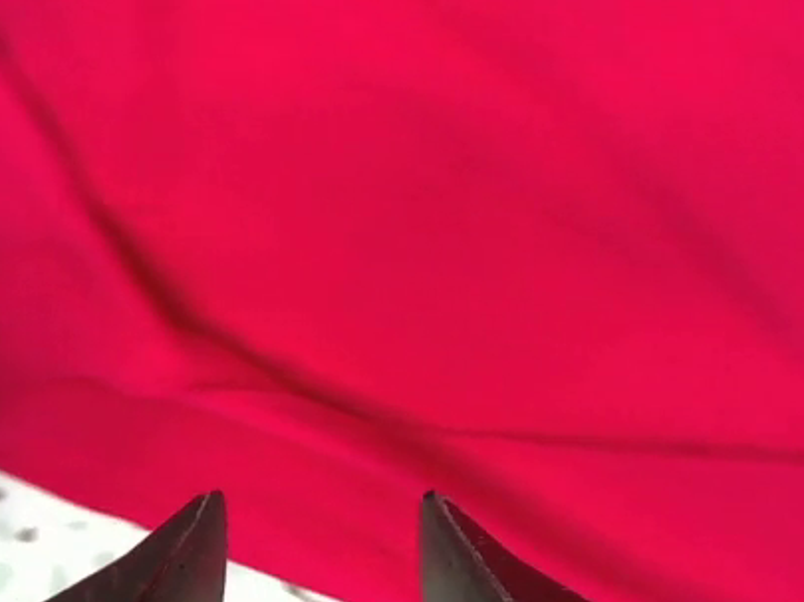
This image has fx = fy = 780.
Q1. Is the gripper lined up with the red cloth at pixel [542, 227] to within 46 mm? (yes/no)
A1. no

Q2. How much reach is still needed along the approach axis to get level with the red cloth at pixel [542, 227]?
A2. 120 mm or so.

